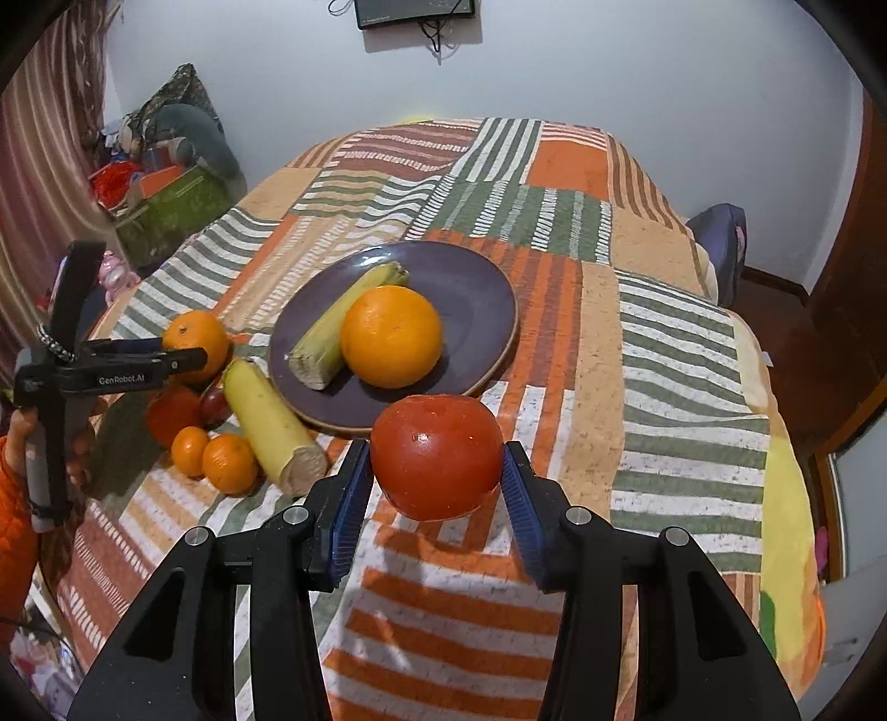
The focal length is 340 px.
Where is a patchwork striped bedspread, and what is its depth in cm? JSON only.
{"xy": [632, 391], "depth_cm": 19.5}
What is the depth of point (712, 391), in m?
0.195
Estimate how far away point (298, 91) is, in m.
0.938
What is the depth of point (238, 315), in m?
0.307
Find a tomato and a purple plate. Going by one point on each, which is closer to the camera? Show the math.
Tomato: pixel (436, 449), depth ≈ 9.7 cm
Purple plate: pixel (466, 286), depth ≈ 26.3 cm
Depths: 9.7 < 26.3
Closer: tomato
